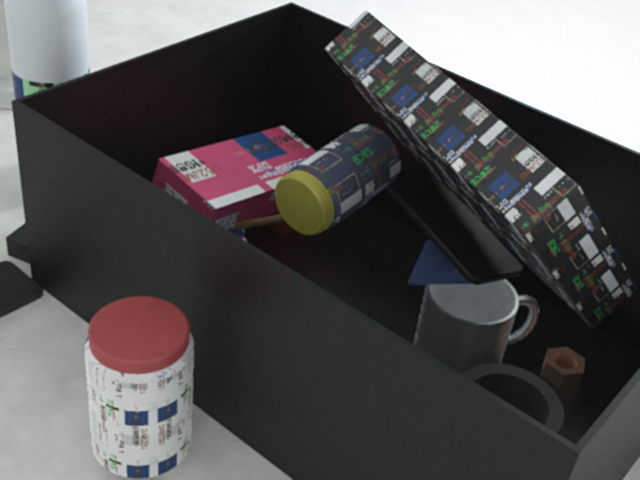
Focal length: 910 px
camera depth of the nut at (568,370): 0.929 m
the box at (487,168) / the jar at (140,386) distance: 0.320 m
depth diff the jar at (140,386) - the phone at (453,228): -0.169 m
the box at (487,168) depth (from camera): 0.693 m
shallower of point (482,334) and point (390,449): point (390,449)
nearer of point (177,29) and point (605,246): point (605,246)
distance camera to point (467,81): 0.997 m
